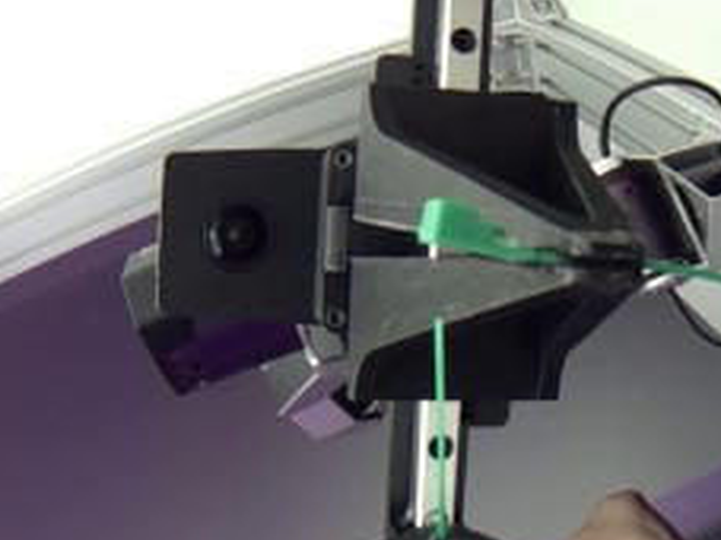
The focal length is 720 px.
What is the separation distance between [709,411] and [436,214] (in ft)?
5.493

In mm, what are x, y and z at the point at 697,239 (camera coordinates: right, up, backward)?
(204, 22, -408)

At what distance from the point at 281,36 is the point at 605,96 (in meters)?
0.327

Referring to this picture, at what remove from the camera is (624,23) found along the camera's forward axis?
1.926ft

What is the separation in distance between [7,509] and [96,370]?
585mm

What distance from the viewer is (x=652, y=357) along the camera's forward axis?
1708mm

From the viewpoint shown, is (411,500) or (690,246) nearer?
(411,500)

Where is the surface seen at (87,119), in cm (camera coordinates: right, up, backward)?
(-28.4, 16.0, -70.3)

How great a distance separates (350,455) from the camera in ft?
5.729

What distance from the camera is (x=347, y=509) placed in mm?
1623

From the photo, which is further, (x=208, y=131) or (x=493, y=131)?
(x=208, y=131)

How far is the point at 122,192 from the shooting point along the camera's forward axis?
70.6 centimetres

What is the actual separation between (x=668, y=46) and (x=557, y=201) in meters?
0.465

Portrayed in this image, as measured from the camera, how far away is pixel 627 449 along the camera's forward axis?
1511 mm

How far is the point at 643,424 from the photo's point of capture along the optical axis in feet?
5.090

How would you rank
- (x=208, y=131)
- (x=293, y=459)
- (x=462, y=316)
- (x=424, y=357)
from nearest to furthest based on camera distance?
(x=462, y=316), (x=424, y=357), (x=208, y=131), (x=293, y=459)

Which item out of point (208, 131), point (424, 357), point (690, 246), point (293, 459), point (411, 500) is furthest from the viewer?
point (293, 459)

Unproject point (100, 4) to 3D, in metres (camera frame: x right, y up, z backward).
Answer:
(-0.260, 0.264, -0.649)

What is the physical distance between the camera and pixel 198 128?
695mm

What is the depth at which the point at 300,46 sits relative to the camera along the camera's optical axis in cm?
72.4

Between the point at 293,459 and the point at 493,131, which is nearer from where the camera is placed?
the point at 493,131

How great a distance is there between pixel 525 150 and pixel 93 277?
2.932m

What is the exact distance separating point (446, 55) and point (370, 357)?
2.94 inches
